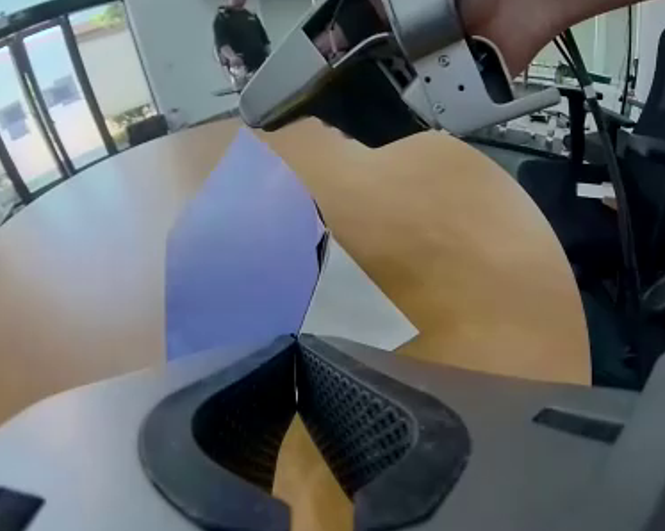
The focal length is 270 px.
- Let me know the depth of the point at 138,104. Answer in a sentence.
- The camera sees the point at 138,104 at a depth of 2.860m.
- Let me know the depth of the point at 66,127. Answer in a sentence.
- The camera sees the point at 66,127 at a depth of 2.285m.
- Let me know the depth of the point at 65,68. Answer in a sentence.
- The camera sees the point at 65,68 at a depth of 1.857m.
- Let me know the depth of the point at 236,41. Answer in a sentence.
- The camera sees the point at 236,41 at a depth of 1.693m.
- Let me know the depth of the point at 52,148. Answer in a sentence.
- The camera sees the point at 52,148 at a depth of 2.265m.
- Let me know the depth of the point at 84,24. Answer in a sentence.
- The camera sees the point at 84,24 at a depth of 1.693m.
